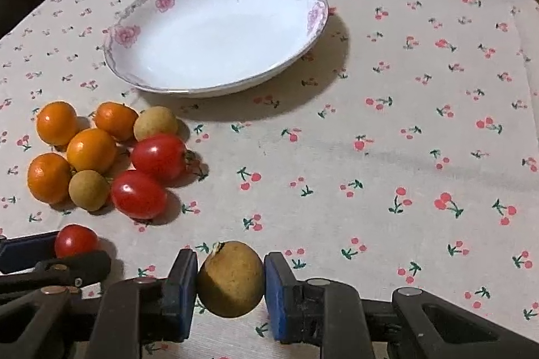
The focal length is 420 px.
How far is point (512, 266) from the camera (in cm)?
19.3
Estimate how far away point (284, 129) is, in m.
0.287
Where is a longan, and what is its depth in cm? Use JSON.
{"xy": [230, 279], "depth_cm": 12.7}
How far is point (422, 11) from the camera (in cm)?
33.9
